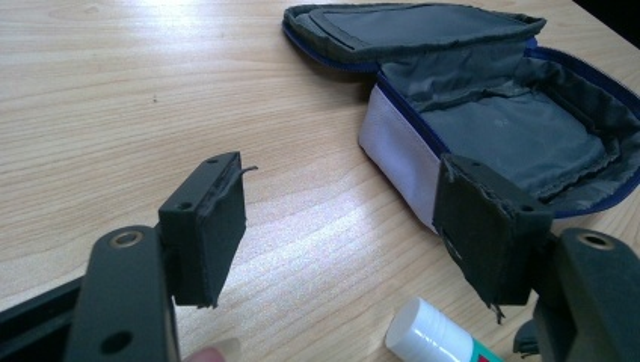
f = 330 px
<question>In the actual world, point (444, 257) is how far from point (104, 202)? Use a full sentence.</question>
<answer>The distance of point (444, 257) from point (104, 202) is about 17.2 cm.</answer>
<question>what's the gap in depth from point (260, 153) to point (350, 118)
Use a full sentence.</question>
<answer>Subtracting the depth of point (260, 153) from that of point (350, 118) gives 3.5 cm.</answer>
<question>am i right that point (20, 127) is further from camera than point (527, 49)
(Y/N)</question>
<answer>N.</answer>
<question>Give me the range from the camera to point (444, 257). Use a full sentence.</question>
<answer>The camera is separated from point (444, 257) by 17.9 cm.</answer>
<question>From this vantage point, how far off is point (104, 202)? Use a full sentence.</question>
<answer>The scene depth at point (104, 202) is 14.8 cm.</answer>
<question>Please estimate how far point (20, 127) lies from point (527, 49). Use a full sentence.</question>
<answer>Between point (20, 127) and point (527, 49), the distance is 35.3 cm.</answer>
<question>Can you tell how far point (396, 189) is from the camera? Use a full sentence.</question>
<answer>The range from the camera to point (396, 189) is 19.7 cm.</answer>
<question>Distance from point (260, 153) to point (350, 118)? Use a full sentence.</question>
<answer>The segment joining point (350, 118) and point (260, 153) has a length of 7.0 cm.</answer>
